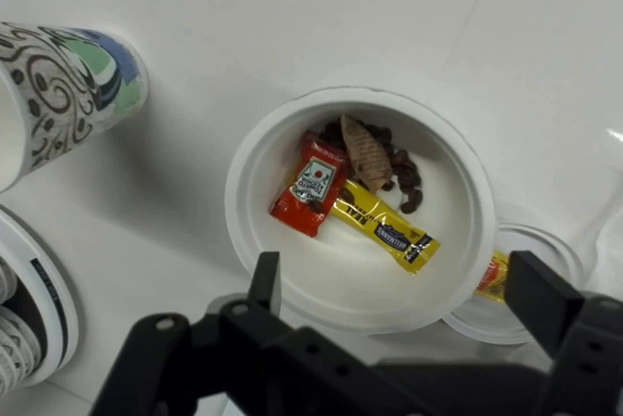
If a marble started at the small white dish at (550, 242) and rolled straight toward the left edge of the photo, would it cross the photo's centre line?

yes

Going by the picture, should the small white dish at (550, 242) be shifted left or right to make it more off-centre?

right

